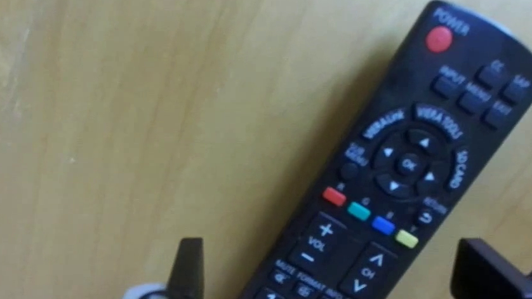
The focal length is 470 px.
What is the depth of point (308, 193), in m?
0.178
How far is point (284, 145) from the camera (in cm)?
19.6
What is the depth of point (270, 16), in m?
0.183
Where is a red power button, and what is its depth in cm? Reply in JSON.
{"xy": [440, 36], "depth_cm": 15.9}
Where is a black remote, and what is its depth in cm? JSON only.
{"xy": [465, 79], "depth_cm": 16.2}
